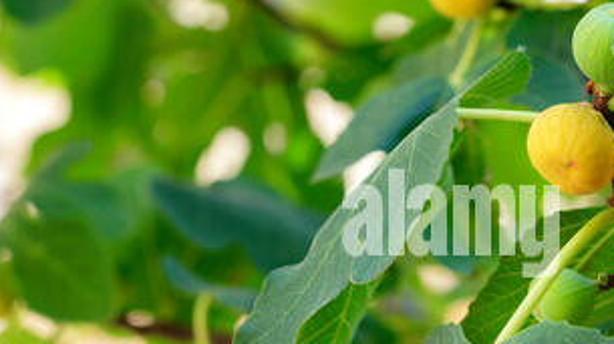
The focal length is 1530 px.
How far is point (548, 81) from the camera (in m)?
0.93
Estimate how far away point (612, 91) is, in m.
0.69
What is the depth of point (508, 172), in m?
1.02
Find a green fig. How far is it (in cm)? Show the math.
Location: (602, 43)
Endpoints: (596, 91), (612, 5)
Span in pixels = √((612 − 596)² + (91 − 5)²) = 87 px
Actual span ≈ 3.9 cm
Depth = focal length × actual span / span in pixels = 1530 × 3.9 / 87 = 68.6 cm
